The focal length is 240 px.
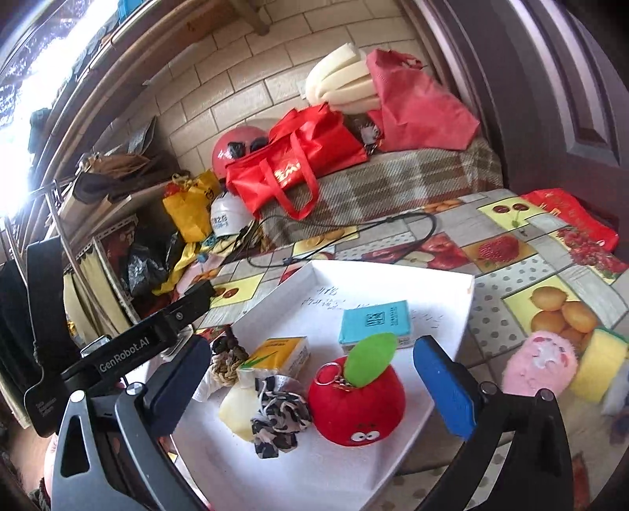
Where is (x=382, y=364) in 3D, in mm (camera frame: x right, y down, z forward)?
(42, 60, 132)

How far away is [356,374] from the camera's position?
0.14 m

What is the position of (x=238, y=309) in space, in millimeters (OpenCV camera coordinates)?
(-133, 80, 416)

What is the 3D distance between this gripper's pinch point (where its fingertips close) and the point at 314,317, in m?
0.18

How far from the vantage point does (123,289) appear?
82.0 cm

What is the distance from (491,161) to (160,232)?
129.7 cm

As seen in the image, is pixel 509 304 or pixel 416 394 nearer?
pixel 416 394

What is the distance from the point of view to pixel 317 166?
0.59 meters

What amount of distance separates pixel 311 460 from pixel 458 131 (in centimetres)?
66.9

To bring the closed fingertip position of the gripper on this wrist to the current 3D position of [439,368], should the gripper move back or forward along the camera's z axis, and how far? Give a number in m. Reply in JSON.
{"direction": "back", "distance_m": 0.050}

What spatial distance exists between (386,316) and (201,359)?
0.18 meters

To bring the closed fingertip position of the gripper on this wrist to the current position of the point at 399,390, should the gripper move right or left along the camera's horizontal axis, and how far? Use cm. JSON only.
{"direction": "right", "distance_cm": 5.2}

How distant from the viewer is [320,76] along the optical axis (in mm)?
543

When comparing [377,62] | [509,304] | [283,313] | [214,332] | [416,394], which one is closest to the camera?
[416,394]

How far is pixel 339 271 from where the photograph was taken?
33.9cm

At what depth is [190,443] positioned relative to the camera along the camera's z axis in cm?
16.9

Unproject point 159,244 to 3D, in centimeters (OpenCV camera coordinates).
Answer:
(-67.1, -9.2, 90.8)

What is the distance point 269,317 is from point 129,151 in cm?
102.4

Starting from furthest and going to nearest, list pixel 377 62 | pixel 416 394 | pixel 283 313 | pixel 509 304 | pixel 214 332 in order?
pixel 377 62 → pixel 214 332 → pixel 283 313 → pixel 509 304 → pixel 416 394

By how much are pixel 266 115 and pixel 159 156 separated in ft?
1.72

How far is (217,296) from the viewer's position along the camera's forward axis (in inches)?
19.81

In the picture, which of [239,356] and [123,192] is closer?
[239,356]

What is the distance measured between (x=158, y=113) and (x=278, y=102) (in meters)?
0.64

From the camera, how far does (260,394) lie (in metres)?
0.17

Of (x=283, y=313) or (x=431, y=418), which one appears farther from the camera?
(x=283, y=313)

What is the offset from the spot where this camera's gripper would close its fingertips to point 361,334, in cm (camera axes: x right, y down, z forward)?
(4.6, 2.9, 9.1)

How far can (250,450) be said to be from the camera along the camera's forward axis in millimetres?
165
